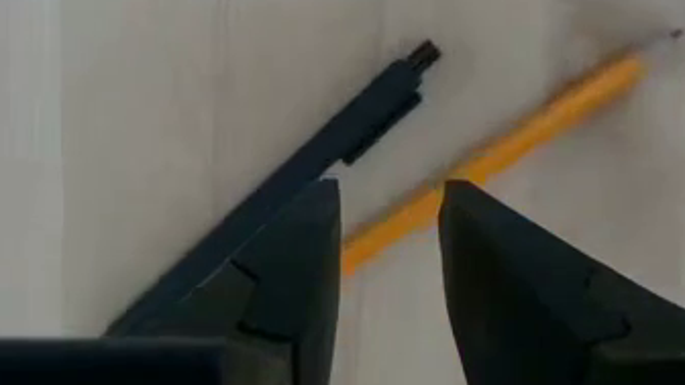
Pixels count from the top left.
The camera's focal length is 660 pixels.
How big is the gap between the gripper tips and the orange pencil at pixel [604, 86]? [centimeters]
approximately 10 centimeters
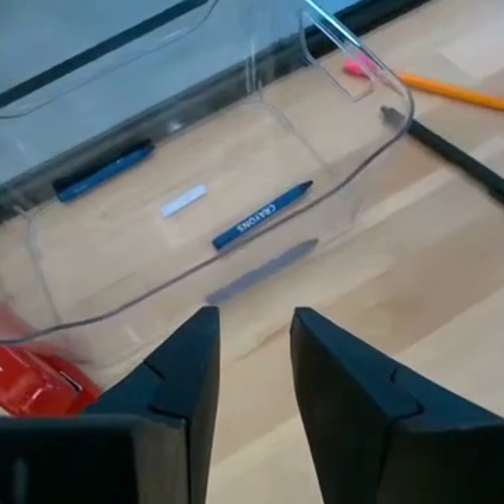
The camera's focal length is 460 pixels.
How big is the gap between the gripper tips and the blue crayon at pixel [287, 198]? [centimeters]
approximately 24 centimeters
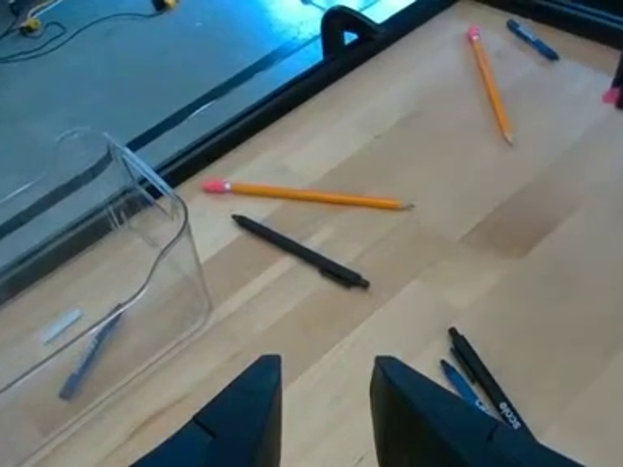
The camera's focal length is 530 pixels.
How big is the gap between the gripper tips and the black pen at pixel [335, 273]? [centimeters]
approximately 32 centimeters
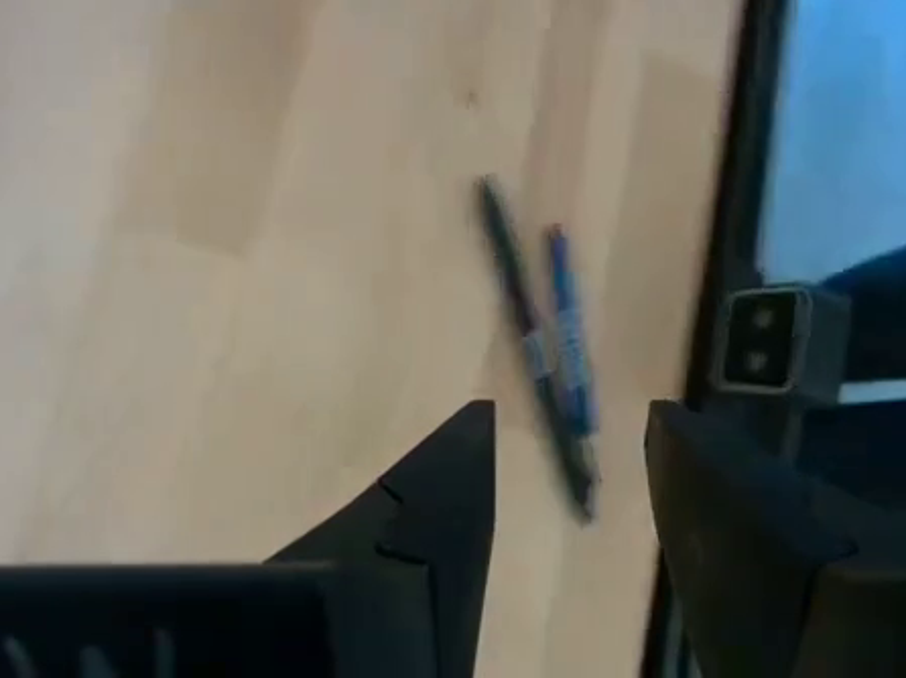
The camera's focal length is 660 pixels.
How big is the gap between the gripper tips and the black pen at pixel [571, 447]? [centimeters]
approximately 16 centimeters
